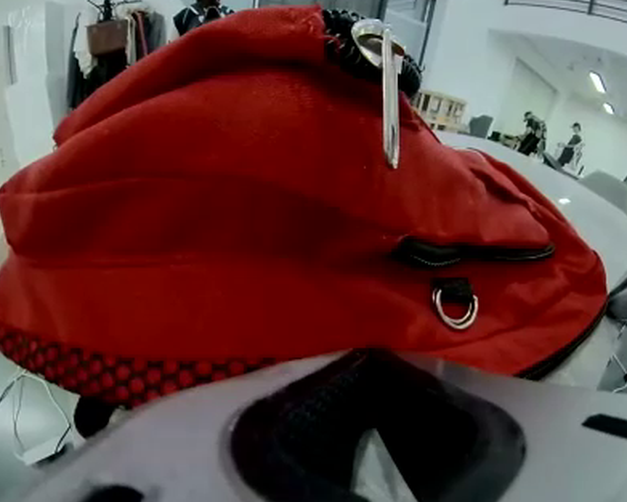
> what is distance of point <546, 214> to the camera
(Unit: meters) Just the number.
0.18
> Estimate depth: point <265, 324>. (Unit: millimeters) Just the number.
97
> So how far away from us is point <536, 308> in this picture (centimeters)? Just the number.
12
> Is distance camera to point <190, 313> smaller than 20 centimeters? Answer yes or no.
Yes
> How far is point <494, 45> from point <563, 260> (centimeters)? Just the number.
513
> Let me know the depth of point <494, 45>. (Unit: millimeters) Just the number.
2581
